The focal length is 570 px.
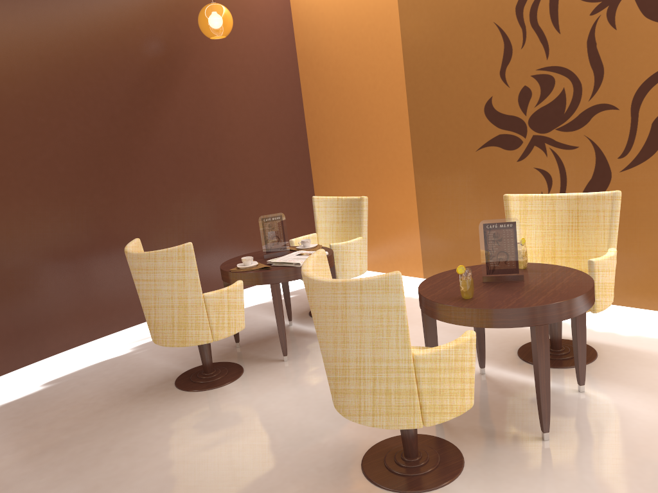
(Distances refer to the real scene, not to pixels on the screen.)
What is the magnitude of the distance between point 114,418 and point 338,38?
4.07 metres

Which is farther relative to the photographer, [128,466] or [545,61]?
[545,61]

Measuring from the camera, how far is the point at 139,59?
504cm

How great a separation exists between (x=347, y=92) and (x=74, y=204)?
110 inches

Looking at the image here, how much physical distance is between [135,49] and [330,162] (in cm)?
222

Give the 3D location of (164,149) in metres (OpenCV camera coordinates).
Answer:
(-1.52, -0.89, 5.25)

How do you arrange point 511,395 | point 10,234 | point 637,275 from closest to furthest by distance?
1. point 511,395
2. point 637,275
3. point 10,234

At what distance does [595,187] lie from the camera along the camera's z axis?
13.3 ft

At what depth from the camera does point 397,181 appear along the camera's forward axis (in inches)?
216

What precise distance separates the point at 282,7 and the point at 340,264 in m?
3.05

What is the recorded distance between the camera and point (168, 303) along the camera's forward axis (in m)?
3.53

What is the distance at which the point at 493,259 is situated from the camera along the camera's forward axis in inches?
118

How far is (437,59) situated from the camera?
15.9 feet

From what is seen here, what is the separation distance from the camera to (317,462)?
276 cm

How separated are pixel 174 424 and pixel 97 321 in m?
1.88

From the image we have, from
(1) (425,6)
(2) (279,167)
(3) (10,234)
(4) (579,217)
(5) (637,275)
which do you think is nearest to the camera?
(4) (579,217)

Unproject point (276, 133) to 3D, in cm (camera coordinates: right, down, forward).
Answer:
(-56, -121, 610)

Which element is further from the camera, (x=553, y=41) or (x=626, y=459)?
(x=553, y=41)

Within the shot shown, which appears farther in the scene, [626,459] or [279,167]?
[279,167]

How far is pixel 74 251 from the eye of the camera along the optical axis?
4.67m

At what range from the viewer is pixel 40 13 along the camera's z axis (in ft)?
14.5

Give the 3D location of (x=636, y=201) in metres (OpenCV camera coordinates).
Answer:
(2.08, -0.30, 3.86)

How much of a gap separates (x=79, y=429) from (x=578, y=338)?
2.93 metres
